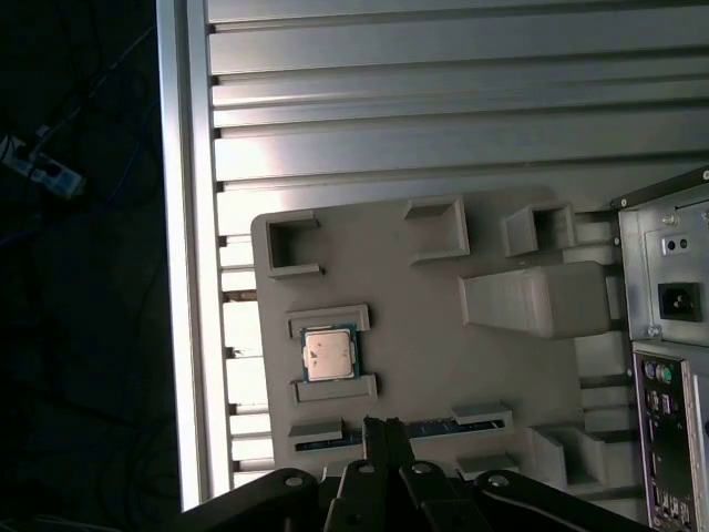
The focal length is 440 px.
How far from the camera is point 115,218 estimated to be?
110.5 centimetres

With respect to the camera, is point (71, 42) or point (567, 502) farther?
point (71, 42)

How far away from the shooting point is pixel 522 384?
1.007 feet

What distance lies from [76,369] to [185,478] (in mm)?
973

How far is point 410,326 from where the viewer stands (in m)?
0.31

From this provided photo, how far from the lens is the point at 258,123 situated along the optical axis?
319mm

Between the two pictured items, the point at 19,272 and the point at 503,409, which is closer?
the point at 503,409

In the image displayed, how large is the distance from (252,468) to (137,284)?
924 millimetres

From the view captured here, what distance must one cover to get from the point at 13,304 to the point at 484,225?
1.23m

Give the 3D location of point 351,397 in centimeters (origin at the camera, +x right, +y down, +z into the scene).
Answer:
(-0.2, 8.4, 29.4)

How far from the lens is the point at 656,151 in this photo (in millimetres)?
321

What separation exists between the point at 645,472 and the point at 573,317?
20.9 cm

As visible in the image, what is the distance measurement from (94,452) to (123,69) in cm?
98.2

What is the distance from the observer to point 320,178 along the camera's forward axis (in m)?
0.32

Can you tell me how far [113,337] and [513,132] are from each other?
3.557 feet

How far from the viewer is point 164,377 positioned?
1.09m

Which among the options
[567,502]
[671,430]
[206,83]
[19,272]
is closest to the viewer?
[567,502]

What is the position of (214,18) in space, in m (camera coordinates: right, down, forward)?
(-0.104, -0.188, 0.322)

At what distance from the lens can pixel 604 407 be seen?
0.31 metres

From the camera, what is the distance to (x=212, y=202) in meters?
0.31

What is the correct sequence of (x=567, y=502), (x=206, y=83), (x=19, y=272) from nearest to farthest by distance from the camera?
(x=567, y=502) → (x=206, y=83) → (x=19, y=272)

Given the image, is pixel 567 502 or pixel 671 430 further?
pixel 671 430

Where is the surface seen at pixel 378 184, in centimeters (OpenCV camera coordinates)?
(1.7, -6.3, 31.8)
